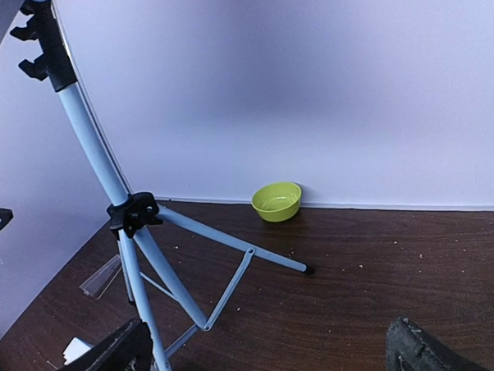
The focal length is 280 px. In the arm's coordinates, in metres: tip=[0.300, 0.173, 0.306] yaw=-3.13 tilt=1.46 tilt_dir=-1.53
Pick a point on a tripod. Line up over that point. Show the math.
Tripod: pixel (162, 263)
Where the gripper would land: below the picture
Gap right in the picture ≈ -0.154 m
Gap up in the picture ≈ 0.170 m
Picture right, in the arm's axes = (cos(yaw), sin(yaw)) = (cos(-3.13), sin(-3.13)) = (-1.000, -0.012)
Picture up, in the arm's axes = (-sin(yaw), cos(yaw)) = (0.012, -1.000)
Move = gap right × picture right + gap up × picture up = -0.154 × (-1.000, -0.012) + 0.170 × (0.012, -1.000) = (0.156, -0.168) m
Goal = tip + move = (0.300, 0.173) + (0.156, -0.168) = (0.456, 0.005) m
Distance to move = √(0.156² + (-0.168)²) = 0.229 m
Lined up before the move (within 0.02 m)? 0.229 ≥ 0.02, so no
